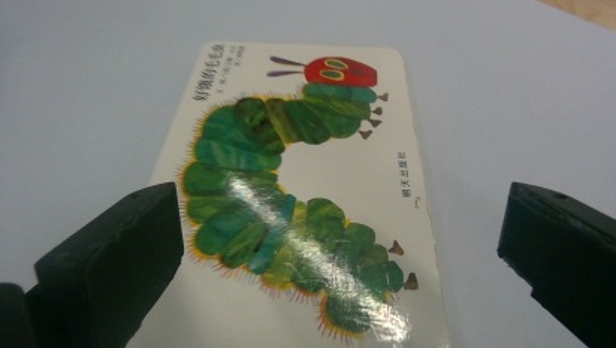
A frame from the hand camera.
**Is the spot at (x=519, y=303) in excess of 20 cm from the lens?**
No.

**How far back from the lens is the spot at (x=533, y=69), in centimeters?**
21.4 cm.

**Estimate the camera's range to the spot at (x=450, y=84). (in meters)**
0.206 m.

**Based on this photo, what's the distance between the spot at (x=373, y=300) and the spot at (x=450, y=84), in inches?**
5.9 in.

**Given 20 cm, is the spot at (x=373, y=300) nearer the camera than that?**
Yes.

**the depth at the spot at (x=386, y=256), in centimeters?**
13.4 cm.

